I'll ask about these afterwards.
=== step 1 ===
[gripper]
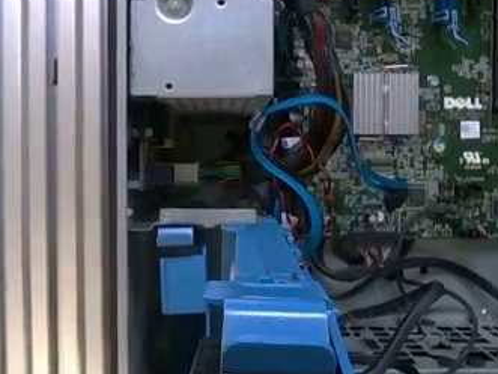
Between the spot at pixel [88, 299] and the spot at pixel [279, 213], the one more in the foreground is the spot at pixel [279, 213].
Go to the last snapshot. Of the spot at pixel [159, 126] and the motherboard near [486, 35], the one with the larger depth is the motherboard near [486, 35].
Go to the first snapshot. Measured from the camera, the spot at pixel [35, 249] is 41.7 cm away.
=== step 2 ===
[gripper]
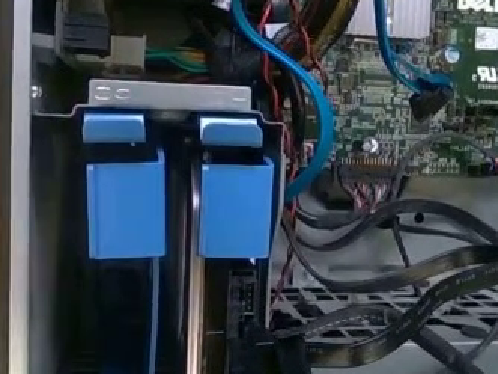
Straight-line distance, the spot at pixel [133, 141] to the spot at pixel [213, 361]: 6.8 cm.
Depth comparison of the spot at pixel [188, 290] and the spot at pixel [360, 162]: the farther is the spot at pixel [360, 162].
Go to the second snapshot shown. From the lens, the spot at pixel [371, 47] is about 30.9 cm away.
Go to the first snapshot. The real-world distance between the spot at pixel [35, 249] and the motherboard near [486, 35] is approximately 34.5 cm.
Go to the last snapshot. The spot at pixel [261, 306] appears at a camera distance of 17.7 cm.
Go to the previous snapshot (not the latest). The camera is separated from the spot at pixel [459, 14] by 40.7 cm.
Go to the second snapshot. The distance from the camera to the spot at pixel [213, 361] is 17.4 cm.
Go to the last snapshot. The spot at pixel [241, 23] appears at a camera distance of 19.9 cm.
